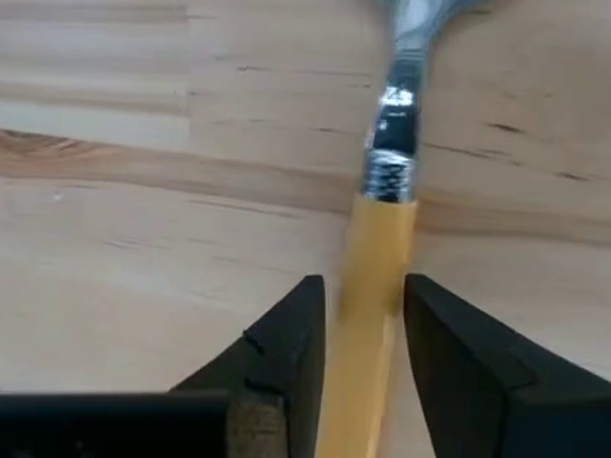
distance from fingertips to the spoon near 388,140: 4 cm
